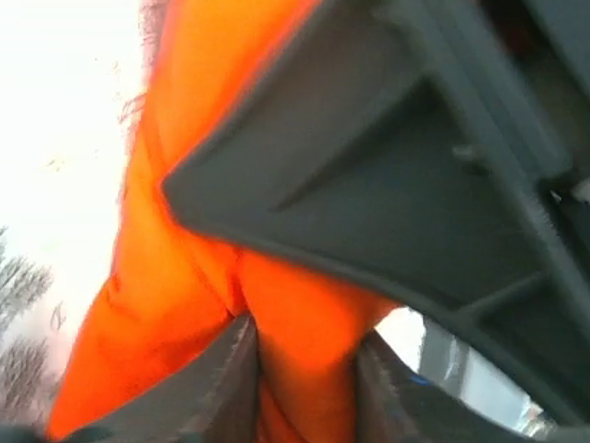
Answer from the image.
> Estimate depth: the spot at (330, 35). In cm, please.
10.8
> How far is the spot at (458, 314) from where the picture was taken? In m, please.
0.098
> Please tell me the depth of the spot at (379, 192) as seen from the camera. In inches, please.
4.3
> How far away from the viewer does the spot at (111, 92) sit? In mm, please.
141
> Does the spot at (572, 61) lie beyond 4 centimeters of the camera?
yes
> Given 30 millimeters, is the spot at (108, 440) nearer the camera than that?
no
